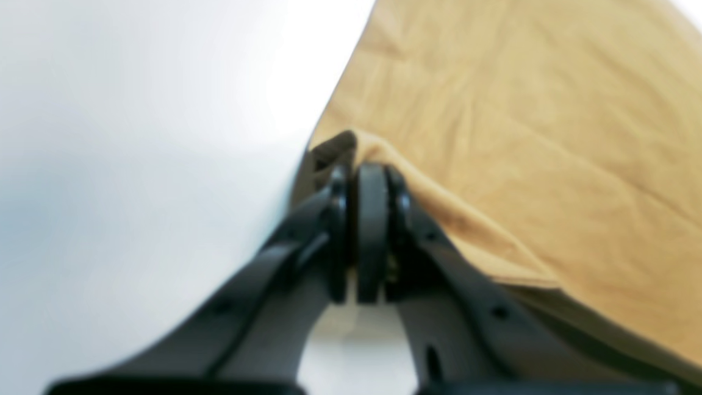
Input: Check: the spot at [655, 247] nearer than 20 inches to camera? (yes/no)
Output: yes
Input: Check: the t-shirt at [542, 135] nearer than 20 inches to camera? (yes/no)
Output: yes
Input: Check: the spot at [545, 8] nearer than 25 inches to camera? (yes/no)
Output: yes
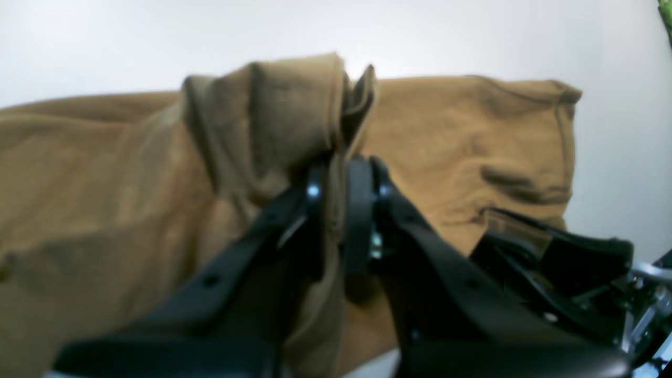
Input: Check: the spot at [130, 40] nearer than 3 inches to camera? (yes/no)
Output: no
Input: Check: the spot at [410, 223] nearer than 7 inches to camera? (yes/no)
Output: yes
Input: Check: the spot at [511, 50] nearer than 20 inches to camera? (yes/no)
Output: yes
